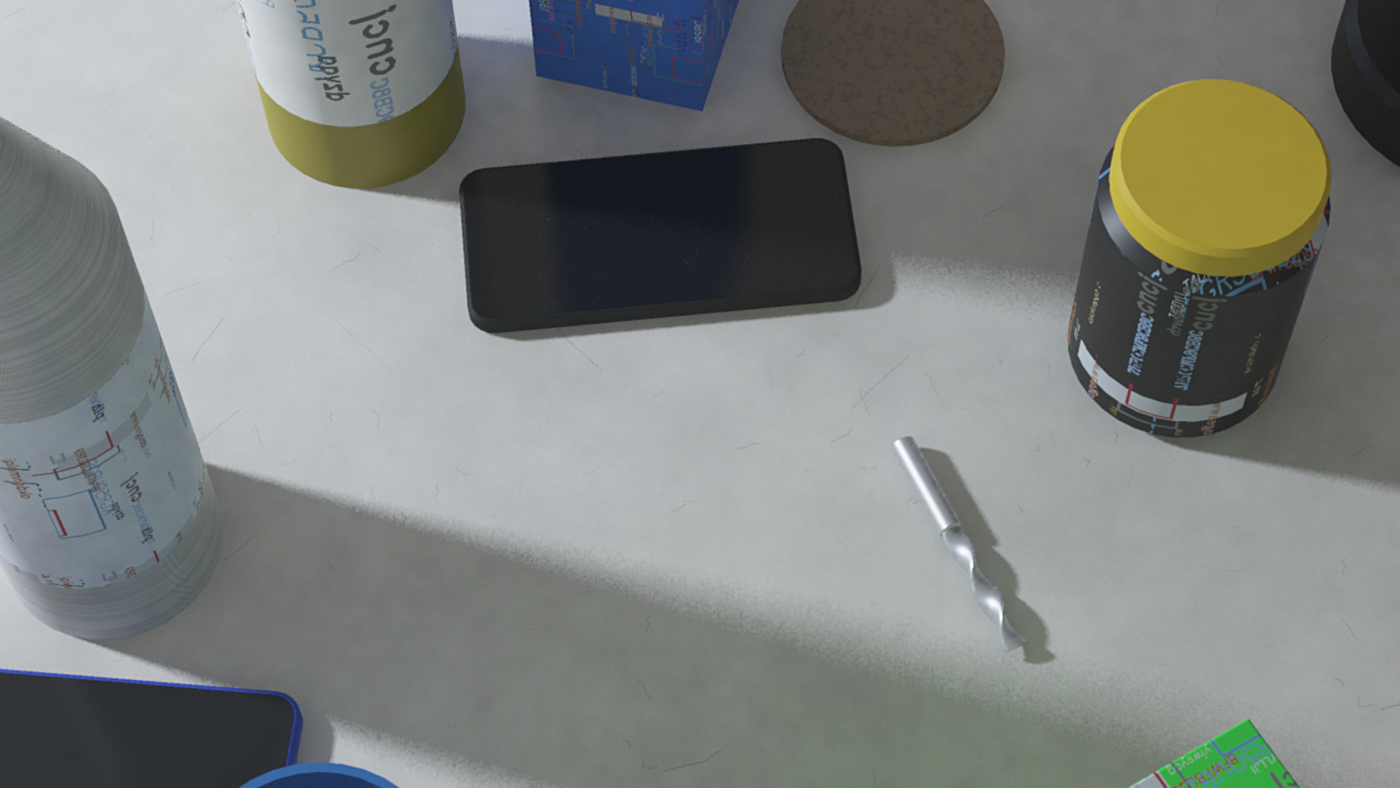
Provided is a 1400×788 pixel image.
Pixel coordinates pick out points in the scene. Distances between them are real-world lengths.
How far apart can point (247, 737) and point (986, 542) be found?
0.855 feet

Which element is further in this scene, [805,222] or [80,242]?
[805,222]

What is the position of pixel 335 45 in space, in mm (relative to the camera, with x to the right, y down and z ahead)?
(-127, -121, 956)

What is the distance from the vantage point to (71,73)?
1.061 m

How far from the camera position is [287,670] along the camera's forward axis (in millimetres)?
934

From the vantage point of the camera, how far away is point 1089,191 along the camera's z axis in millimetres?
1029

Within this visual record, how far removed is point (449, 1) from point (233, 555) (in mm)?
213

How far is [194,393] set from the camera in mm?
989

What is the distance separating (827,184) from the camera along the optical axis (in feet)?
3.352

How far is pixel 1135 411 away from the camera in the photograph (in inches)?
37.87

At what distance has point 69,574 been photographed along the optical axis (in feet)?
2.942

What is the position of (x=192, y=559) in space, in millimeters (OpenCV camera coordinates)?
(-171, 56, 930)

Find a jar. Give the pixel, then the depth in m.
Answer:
(1198,257), 0.877 m

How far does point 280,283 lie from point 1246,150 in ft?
1.162

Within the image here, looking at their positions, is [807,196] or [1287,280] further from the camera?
[807,196]

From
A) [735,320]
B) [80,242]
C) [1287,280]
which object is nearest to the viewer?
[80,242]

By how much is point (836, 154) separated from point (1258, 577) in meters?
0.223

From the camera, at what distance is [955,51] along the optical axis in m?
1.057
